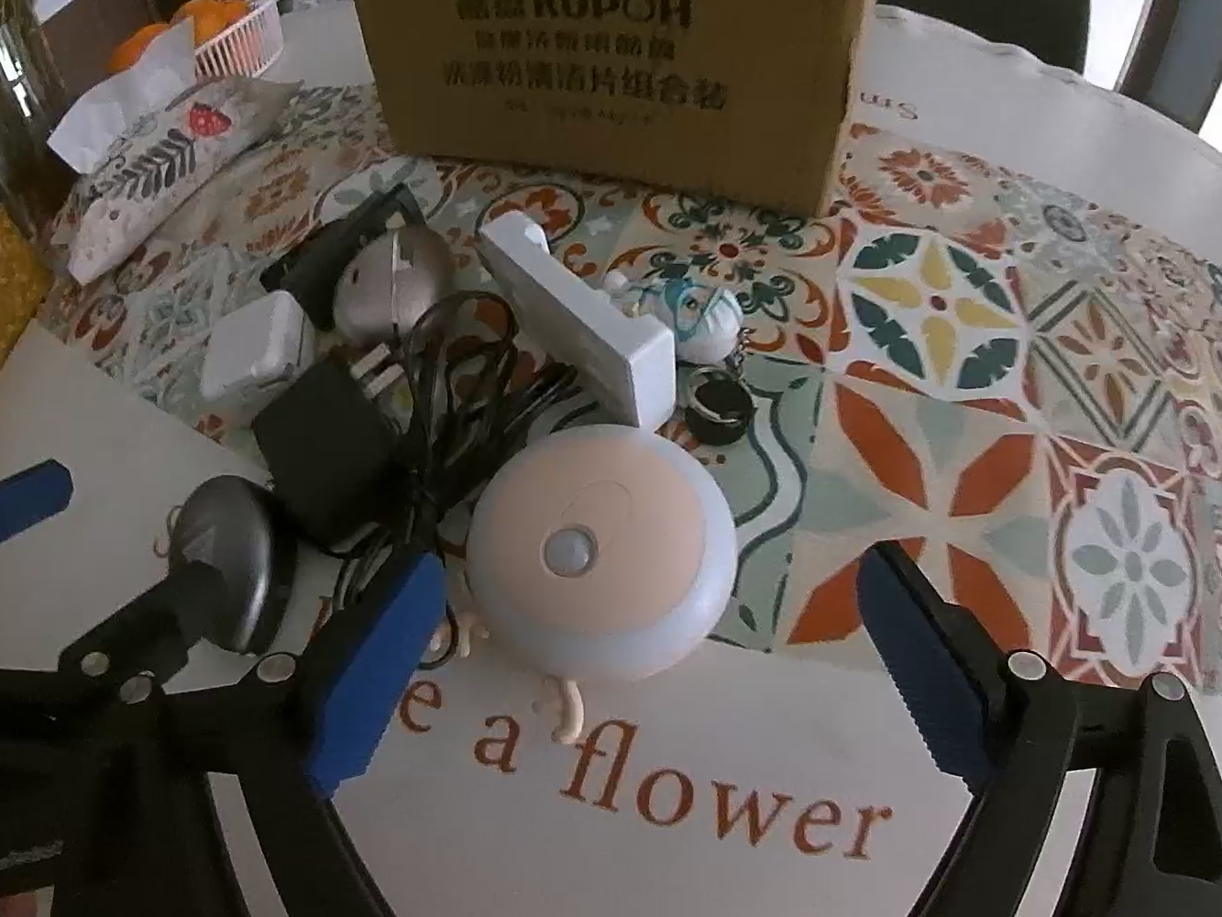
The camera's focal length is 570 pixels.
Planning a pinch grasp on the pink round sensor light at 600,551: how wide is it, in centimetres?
It measures about 7 centimetres.
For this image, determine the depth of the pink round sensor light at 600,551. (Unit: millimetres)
It's roughly 129 millimetres from the lens.
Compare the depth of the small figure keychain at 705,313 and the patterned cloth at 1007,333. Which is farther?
Probably the patterned cloth.
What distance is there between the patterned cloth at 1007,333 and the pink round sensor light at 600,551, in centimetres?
That's roughly 19 centimetres.
